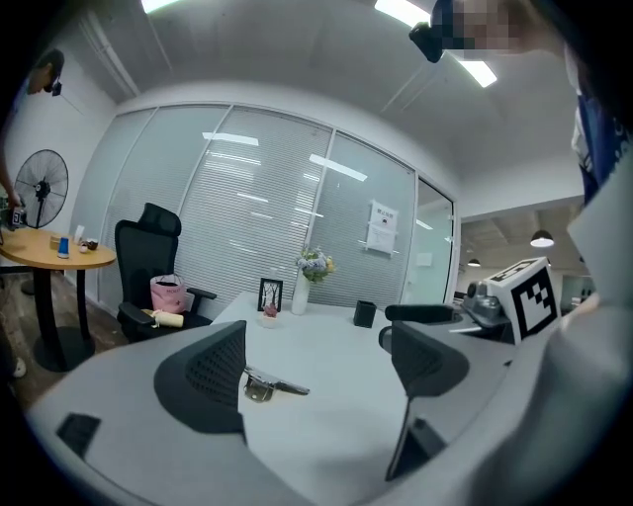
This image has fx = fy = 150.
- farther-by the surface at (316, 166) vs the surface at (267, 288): 54.4 cm
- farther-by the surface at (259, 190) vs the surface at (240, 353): 102.1 cm
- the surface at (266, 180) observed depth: 110.7 cm
